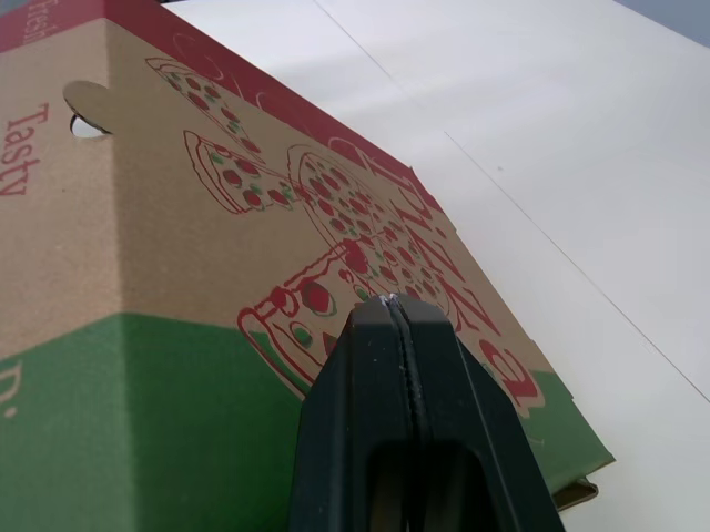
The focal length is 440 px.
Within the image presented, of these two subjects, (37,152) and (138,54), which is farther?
(138,54)

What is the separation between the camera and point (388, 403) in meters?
0.06

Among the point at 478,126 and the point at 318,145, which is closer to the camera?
the point at 318,145

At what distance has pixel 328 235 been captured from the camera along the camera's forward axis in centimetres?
14.7

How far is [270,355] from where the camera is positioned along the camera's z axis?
0.09 metres

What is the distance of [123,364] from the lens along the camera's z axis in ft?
0.22

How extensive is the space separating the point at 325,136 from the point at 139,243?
15.4 cm

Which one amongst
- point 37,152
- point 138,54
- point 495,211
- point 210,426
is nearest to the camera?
point 210,426

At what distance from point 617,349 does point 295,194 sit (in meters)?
0.24

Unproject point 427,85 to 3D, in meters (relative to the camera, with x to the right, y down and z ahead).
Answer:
(0.077, -0.195, 0.465)

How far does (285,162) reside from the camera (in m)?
0.16

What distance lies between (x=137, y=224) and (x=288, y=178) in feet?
0.24

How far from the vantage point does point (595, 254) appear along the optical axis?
0.33m

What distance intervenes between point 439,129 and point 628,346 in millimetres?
251

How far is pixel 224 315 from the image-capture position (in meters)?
0.09

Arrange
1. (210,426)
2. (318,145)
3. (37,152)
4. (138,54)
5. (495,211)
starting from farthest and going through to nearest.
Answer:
(495,211) → (318,145) → (138,54) → (37,152) → (210,426)

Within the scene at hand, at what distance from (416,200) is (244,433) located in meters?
0.24

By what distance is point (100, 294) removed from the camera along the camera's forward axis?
73mm

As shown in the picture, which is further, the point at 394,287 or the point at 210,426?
the point at 394,287

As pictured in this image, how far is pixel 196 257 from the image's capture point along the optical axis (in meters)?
0.09

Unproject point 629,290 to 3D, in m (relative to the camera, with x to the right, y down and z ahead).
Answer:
(0.195, 0.017, 0.307)

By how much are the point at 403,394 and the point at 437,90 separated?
455 mm

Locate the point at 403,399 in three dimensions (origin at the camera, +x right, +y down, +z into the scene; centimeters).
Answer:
(0.7, 1.9, 6.2)
